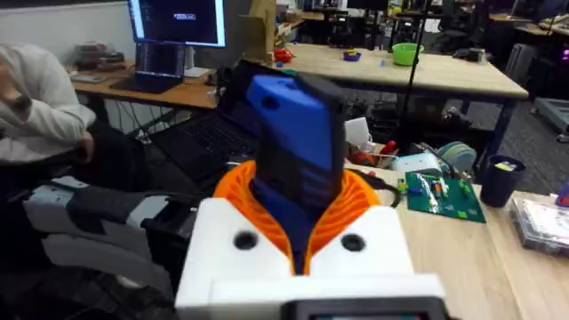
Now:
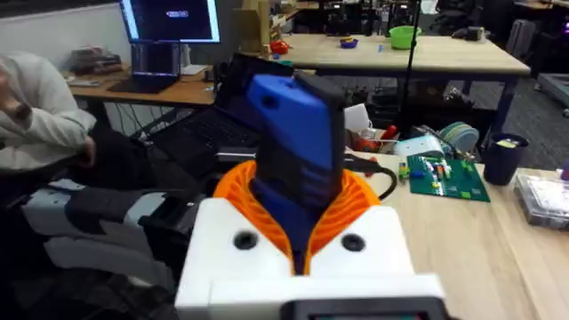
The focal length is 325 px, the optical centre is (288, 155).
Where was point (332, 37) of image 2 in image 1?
[335, 49]
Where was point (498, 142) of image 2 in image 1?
[496, 164]
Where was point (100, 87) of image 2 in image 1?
[101, 83]
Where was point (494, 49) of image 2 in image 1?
[494, 71]
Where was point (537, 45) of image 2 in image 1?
[535, 70]
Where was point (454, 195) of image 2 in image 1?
[451, 214]
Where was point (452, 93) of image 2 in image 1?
[451, 112]
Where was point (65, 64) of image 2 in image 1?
[68, 58]
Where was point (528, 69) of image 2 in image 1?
[526, 93]
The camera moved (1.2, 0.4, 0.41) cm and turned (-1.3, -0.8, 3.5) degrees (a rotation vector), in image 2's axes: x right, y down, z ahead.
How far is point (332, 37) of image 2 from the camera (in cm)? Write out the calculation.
Match in image 1: (335, 49)
Lens distortion: small
Corrected for the turn = (335, 49) rotated by (1.3, 0.8, -3.5) degrees = (333, 38)
Shift in x = 333 − 332 = 1 px, too small to triangulate
Depth ≈ 266.9 cm
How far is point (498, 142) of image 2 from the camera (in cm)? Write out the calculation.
Match in image 1: (496, 164)
Lens distortion: small
Corrected for the turn = (496, 164) rotated by (1.3, 0.8, -3.5) degrees = (502, 144)
Shift in x = 502 − 498 = 4 px, too small to triangulate
Depth ≈ 72.0 cm
